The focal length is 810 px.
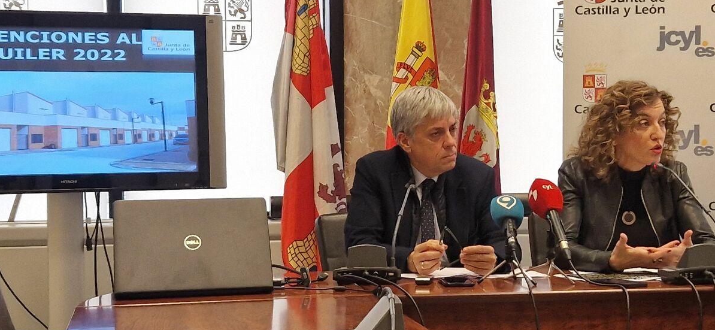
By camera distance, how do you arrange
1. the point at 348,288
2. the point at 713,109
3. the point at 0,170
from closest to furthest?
the point at 348,288, the point at 0,170, the point at 713,109

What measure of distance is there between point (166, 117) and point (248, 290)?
83 cm

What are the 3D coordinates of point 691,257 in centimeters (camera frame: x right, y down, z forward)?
(92, 25, 219)

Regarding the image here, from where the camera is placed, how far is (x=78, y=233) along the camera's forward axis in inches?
106

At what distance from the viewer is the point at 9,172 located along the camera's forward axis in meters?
2.45

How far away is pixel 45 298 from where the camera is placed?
3.68m

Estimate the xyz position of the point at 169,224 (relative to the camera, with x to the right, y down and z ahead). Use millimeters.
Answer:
(-438, 140, 1904)

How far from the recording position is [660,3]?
3.59m

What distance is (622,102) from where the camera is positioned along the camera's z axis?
2.78 meters

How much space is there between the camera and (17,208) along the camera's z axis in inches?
153

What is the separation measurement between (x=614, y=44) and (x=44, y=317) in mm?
2854

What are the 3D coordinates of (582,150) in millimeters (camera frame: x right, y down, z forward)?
(807, -54, 2861)

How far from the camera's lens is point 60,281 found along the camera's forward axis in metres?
2.61

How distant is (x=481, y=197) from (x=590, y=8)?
1.35 m

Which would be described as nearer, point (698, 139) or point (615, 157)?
point (615, 157)

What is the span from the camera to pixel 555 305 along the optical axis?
2.03 meters

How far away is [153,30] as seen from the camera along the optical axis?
2.55m

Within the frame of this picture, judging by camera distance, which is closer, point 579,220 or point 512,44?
point 579,220

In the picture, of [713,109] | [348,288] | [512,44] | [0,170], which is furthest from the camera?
[512,44]

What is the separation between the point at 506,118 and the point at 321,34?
1191 mm

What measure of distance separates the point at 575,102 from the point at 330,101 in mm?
1125

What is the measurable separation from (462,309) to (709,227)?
1.23 meters

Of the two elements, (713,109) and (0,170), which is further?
(713,109)
